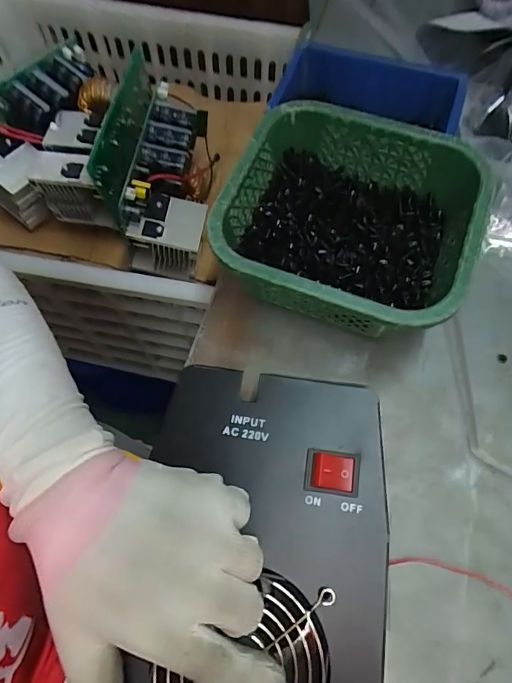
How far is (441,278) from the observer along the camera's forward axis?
306 mm

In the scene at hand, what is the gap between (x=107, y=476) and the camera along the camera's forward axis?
245mm

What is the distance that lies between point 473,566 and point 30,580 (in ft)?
0.89

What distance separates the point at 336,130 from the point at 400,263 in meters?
0.11

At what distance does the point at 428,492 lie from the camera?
0.29 metres

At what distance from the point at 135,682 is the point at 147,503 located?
0.09 meters

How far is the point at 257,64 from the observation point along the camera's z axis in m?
0.68

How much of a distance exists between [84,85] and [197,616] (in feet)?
1.61

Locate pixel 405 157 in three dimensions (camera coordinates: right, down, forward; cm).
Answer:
(11.2, -13.7, 32.9)

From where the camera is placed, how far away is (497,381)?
31.8 cm

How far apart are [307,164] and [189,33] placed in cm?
49.4

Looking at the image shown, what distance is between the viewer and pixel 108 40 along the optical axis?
2.262ft

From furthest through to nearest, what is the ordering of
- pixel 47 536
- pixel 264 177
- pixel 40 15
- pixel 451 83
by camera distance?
pixel 40 15 > pixel 451 83 > pixel 264 177 > pixel 47 536

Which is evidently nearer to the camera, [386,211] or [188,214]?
[386,211]

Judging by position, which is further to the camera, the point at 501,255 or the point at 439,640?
the point at 501,255

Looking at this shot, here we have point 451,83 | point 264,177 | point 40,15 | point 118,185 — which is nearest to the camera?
point 264,177

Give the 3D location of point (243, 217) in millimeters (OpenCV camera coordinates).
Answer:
(-10, -91, 323)

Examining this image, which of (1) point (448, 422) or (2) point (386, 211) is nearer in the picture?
(1) point (448, 422)

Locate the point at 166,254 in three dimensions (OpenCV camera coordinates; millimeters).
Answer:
(-90, -88, 446)

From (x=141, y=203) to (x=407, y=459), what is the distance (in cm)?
32.0

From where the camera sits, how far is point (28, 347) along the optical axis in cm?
28.6

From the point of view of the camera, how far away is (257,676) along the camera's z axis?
0.21 metres

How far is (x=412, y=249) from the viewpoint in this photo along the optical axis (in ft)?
1.08
